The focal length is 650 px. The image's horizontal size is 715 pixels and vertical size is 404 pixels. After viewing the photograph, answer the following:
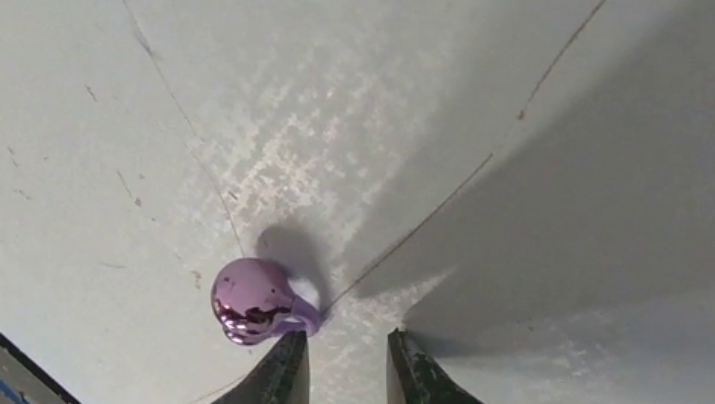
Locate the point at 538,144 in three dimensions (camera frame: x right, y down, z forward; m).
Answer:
(0.027, -0.009, 0.100)

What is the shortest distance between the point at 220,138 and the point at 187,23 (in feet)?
0.080

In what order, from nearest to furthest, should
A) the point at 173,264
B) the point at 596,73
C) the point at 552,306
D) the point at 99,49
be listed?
the point at 596,73 → the point at 552,306 → the point at 99,49 → the point at 173,264

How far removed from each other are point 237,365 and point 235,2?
119 millimetres

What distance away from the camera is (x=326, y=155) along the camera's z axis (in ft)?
0.408

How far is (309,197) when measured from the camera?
134 mm

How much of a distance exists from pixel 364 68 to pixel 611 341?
2.53 inches

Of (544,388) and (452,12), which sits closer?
(452,12)

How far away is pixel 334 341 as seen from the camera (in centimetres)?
16.1

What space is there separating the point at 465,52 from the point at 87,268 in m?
0.161

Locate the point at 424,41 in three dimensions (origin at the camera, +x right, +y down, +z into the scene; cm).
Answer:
(1.0, -2.4, 10.0)

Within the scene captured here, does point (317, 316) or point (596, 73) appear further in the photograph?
point (317, 316)

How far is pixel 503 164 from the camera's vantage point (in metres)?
0.105

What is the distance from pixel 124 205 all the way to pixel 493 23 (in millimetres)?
118

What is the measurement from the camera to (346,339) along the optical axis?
0.519 feet

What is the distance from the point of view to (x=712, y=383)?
0.356 ft

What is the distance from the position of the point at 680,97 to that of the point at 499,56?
0.025m

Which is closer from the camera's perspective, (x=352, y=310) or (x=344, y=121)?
(x=344, y=121)

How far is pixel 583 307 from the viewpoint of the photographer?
4.46 inches

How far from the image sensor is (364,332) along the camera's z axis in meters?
0.152

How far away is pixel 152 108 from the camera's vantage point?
0.471 feet

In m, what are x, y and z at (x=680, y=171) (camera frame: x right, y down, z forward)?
(0.045, -0.004, 0.091)

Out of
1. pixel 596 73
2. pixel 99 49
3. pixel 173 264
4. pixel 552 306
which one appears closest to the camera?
pixel 596 73
